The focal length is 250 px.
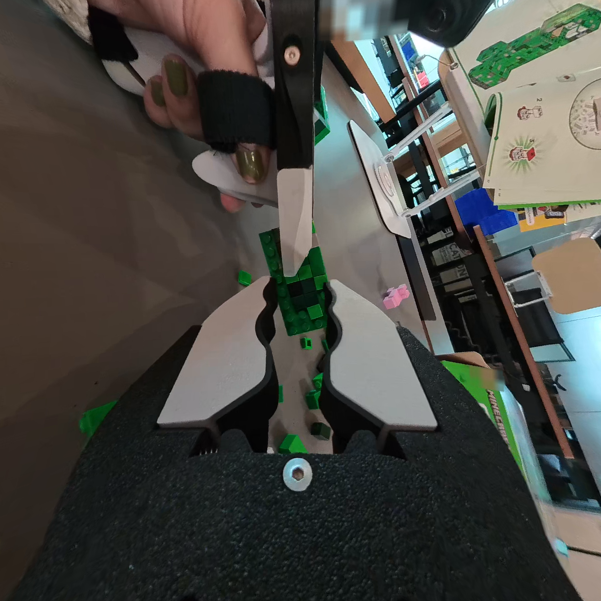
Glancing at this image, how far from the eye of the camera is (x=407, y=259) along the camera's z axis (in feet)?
1.601

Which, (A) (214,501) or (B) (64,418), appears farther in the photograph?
(B) (64,418)

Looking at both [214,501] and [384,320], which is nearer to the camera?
[214,501]

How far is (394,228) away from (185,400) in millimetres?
481

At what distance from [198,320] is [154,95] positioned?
11.2cm

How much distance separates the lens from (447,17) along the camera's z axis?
0.403ft

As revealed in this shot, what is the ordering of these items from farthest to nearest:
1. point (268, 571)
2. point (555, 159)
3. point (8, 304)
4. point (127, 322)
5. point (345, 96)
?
1. point (345, 96)
2. point (555, 159)
3. point (127, 322)
4. point (8, 304)
5. point (268, 571)

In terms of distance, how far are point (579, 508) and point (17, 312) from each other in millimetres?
4408

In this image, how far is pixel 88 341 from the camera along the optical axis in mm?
96

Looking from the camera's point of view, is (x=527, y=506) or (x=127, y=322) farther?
(x=127, y=322)

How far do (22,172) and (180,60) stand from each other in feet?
0.259

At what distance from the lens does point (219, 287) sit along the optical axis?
0.486ft

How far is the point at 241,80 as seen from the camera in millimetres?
95

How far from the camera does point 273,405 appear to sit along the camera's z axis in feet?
0.245

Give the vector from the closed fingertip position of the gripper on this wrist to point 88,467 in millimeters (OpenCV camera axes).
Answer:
(-45, 45, -90)

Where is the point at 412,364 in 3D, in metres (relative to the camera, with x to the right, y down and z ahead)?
(0.035, 0.020, 0.078)

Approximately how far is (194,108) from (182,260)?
2.95 inches

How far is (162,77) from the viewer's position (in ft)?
0.376

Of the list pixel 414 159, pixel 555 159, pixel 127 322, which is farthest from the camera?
pixel 414 159

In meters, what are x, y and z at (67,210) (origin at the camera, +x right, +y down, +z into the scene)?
(-0.096, -0.037, 0.104)

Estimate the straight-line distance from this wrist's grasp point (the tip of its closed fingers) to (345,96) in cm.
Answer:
55.3

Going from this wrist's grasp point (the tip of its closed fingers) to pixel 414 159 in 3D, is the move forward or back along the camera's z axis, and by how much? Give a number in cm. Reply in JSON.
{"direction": "forward", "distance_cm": 160.0}

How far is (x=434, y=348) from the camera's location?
0.443 meters

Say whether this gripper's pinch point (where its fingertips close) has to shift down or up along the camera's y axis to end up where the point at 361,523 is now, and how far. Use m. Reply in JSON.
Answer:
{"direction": "down", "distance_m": 0.048}

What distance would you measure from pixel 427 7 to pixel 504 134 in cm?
29.3

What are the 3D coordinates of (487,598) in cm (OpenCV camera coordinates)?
(2.7, 4.3, 3.6)

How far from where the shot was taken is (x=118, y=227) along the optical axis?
0.116 metres
